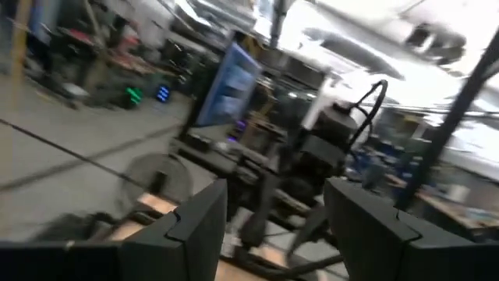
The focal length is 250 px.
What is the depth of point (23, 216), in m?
1.682
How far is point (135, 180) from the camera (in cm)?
213.8
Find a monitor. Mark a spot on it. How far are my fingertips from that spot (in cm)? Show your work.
Where the fingertips would meet: pixel (275, 187), depth: about 11.0 cm
Monitor: pixel (239, 69), depth: about 132.8 cm
Forward = object depth - fingertip depth = 132.8 - 11.0 = 121.8 cm
Right of the fingertips: about -7.2 cm
Down from the fingertips: about -40.4 cm
Distance = sqrt(forward^2 + right^2 + down^2) = sqrt(121.8^2 + (-7.2)^2 + (-40.4)^2) = 128.5 cm
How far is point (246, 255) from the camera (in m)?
0.825
